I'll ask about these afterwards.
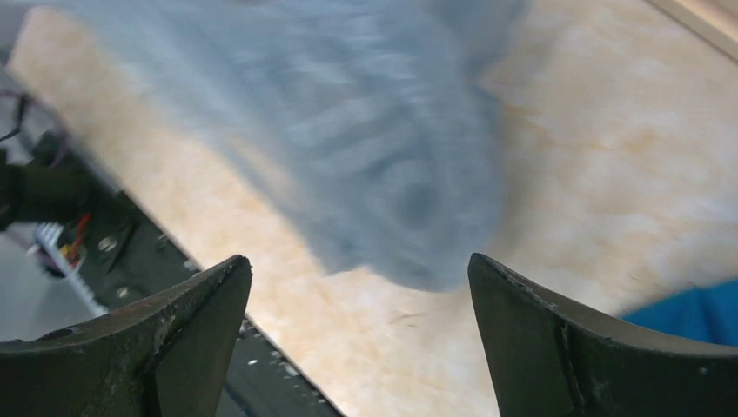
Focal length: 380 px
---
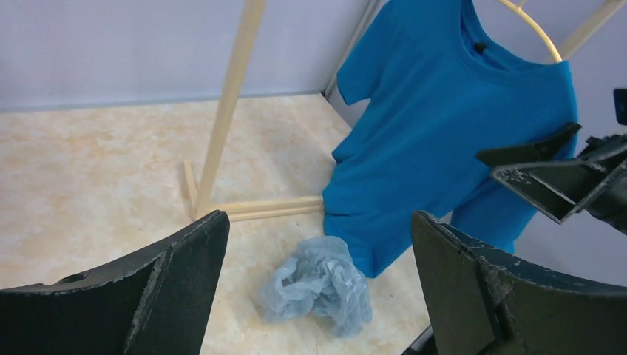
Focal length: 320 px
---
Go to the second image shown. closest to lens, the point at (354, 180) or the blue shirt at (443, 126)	the blue shirt at (443, 126)
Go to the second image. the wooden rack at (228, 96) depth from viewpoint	37.7 cm
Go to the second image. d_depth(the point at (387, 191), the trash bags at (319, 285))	11.9 cm
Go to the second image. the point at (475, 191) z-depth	49.0 cm
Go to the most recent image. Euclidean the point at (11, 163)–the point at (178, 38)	37.7 cm
